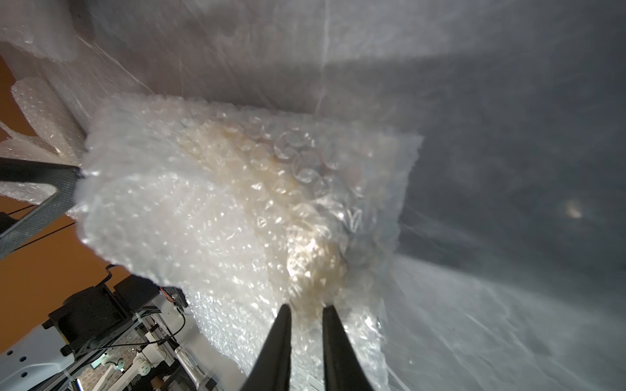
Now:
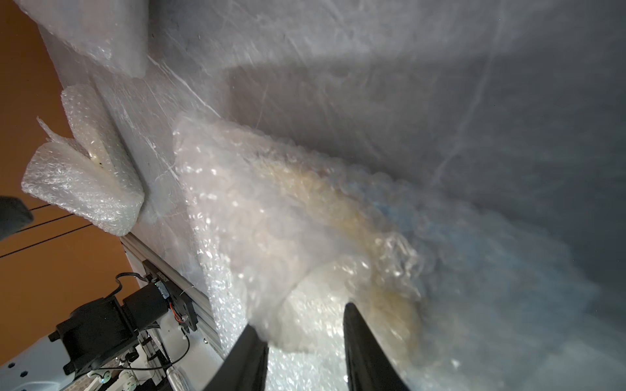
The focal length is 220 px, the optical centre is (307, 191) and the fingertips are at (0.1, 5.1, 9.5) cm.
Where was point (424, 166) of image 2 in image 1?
[306, 111]
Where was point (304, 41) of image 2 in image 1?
[196, 4]
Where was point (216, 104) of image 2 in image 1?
[146, 79]
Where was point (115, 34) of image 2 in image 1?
[30, 17]
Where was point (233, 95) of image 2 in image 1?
[157, 68]
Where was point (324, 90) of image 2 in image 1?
[222, 50]
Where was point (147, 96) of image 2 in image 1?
[91, 81]
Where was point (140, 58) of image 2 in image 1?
[66, 40]
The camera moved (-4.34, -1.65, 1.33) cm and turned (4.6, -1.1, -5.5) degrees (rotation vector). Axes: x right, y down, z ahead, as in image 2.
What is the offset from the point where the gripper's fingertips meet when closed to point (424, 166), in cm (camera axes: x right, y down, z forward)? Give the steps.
Same point in image 1: (306, 111)
Lens distortion: small
With the camera's turn undone = (306, 111) rotated by (-4.6, 1.1, 5.5) degrees = (317, 131)
Parallax in x = 317 - 424 = -107 px
Pixels from centre = 317 - 307 = 10 px
Depth = (focal length * move right - pixels from centre * move ahead) / parallax = (220 * (-4.34) - 10 * 1.33) / (-107) = (-954.8 - 13.3) / (-107) = -968.1 / (-107) = 9.0 cm
Right of the camera = (x - centre x) * depth / focal length = (424 - 307) * 9.0 / 220 = 4.8 cm
Down from the camera = (y - centre y) * depth / focal length = (166 - 191) * 9.0 / 220 = -1.0 cm
Offset = (right, down, depth) - fingertips = (4.8, -1.0, 9.0) - (0.1, 5.1, 9.5) = (4.7, -6.1, -0.5) cm
Would closing now pinch that exact spot? no
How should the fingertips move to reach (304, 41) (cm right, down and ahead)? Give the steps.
Same point in image 1: (196, 4)
Lens distortion: small
With the camera's turn undone = (196, 4) rotated by (-4.6, 1.1, 5.5) degrees = (224, 25)
Parallax in x = 224 - 304 = -80 px
Pixels from centre = 224 - 307 = -83 px
Depth = (focal length * move right - pixels from centre * move ahead) / parallax = (220 * (-4.34) - (-83) * 1.33) / (-80) = (-954.8 - (-110.39)) / (-80) = -844.41 / (-80) = 10.6 cm
Right of the camera: about -0.1 cm
Down from the camera: about -6.8 cm
Offset = (right, down, depth) - fingertips = (-0.1, -6.8, 10.6) - (0.1, 5.1, 9.5) = (-0.2, -11.9, 1.1) cm
Would closing now pinch that exact spot? no
